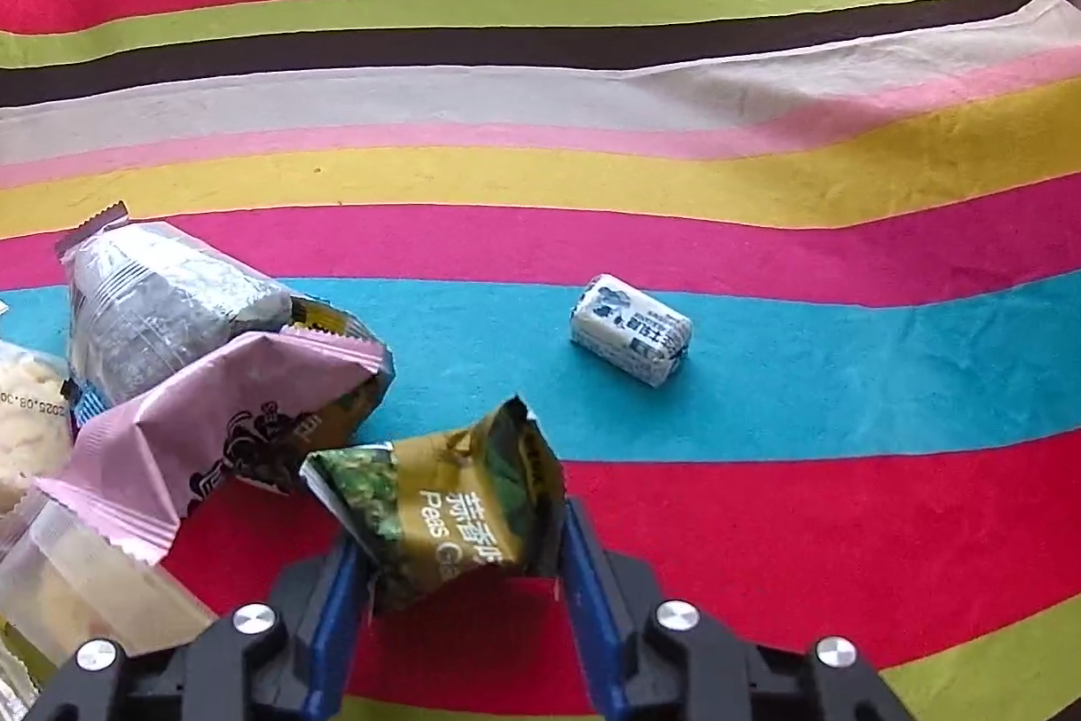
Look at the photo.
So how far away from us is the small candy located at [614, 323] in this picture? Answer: ~15.5cm
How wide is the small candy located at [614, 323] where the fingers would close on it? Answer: ~2.4cm
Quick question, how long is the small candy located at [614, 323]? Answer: ~3.5cm
